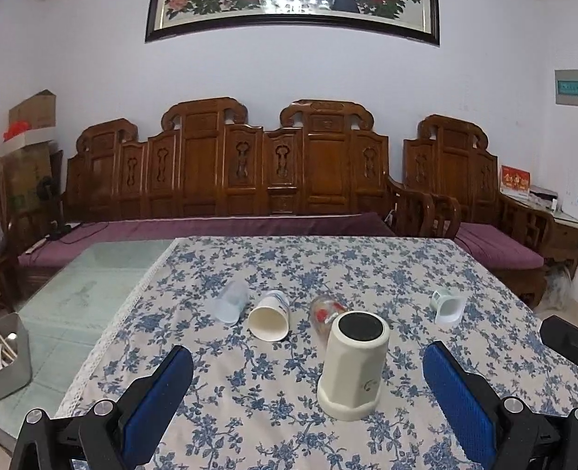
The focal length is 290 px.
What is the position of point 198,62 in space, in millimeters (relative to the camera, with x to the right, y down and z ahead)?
(-545, -1032, 1416)

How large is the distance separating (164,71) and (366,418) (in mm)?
1884

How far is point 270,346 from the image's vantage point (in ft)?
1.514

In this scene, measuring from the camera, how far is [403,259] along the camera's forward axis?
780 mm

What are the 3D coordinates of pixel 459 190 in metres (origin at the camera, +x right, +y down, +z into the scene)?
(1.037, -0.301, 1.526)

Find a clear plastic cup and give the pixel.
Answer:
(231, 303)

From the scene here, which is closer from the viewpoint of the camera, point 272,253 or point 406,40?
point 272,253

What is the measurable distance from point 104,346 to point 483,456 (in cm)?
57.6

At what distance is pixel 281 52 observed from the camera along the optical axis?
1407 millimetres

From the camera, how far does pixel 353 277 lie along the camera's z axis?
2.243 feet

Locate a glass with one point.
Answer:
(326, 315)

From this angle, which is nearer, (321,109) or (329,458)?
(329,458)

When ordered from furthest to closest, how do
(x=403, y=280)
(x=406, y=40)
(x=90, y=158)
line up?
(x=90, y=158) > (x=406, y=40) > (x=403, y=280)

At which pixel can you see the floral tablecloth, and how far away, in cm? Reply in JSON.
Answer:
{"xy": [263, 443], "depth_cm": 28.5}

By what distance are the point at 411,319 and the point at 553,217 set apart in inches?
48.73

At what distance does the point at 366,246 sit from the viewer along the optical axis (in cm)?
87.6

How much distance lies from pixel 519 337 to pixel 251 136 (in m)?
1.499

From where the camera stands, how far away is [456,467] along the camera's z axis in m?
0.216

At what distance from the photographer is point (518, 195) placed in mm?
1467

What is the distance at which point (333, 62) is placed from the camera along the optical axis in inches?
55.99
